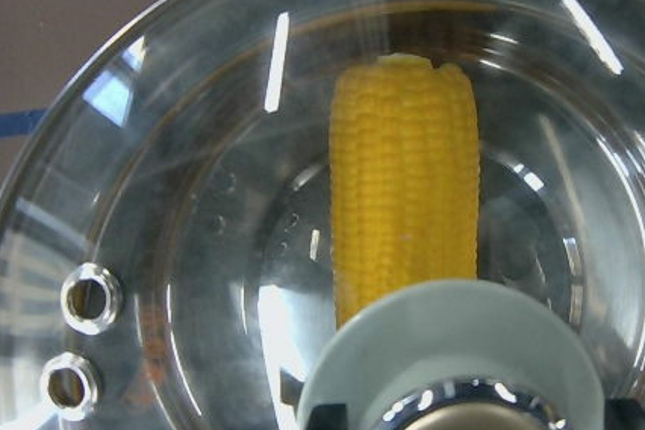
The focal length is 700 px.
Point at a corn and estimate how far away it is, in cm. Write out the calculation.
Location: (403, 115)
Edge pixels: (332, 190), (477, 190)
Size in the image = 477 - 332 = 145 px
True size ≈ 4.8 cm
Depth = focal length · true size / size in the image = 700 · 4.8 / 145 = 23.2 cm
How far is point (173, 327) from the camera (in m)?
0.23
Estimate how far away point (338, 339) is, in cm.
16.0
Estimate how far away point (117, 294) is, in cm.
20.3
